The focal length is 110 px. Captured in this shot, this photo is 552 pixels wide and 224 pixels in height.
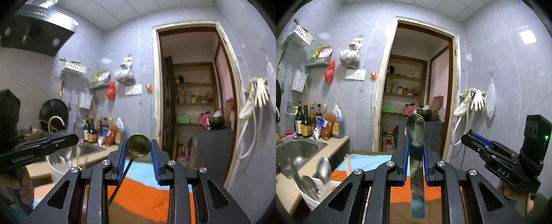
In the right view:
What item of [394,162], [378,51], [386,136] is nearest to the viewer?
[394,162]

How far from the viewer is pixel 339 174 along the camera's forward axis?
287mm

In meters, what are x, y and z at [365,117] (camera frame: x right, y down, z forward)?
(-0.387, 0.010, 0.783)

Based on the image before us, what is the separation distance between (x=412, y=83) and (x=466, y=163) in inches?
74.23

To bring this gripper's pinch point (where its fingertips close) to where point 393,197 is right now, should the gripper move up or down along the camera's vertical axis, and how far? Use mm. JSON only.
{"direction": "down", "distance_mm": 223}

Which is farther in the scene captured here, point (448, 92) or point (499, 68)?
point (448, 92)

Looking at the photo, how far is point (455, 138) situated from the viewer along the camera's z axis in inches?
40.17

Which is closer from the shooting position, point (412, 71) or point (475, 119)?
point (475, 119)

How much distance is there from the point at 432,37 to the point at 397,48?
79.1cm

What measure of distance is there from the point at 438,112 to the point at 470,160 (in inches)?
29.50

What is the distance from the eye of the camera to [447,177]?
2.54 inches

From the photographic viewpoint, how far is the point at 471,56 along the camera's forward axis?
0.89m

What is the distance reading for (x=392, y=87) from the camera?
6.826 ft

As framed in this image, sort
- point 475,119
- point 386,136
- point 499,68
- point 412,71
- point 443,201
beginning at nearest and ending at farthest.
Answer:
1. point 443,201
2. point 499,68
3. point 475,119
4. point 386,136
5. point 412,71

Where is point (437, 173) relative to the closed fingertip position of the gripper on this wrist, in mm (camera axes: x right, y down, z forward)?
(18, 11, -57)

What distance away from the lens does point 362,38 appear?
0.68m

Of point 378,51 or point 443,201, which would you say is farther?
point 378,51

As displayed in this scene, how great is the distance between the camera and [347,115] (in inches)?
28.82

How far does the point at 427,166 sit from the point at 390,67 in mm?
2268

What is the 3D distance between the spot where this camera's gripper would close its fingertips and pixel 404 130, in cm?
131.3

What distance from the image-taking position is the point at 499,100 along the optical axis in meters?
0.61

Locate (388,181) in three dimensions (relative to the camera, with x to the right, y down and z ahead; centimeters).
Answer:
(-1.9, 4.8, 6.6)

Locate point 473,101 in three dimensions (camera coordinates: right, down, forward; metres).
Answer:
(0.474, -0.119, 0.752)

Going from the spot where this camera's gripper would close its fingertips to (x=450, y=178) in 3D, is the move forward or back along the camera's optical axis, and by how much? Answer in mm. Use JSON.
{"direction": "back", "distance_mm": 68}

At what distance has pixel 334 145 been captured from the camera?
523mm

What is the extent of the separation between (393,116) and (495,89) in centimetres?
183.1

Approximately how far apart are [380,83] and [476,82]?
0.88 m
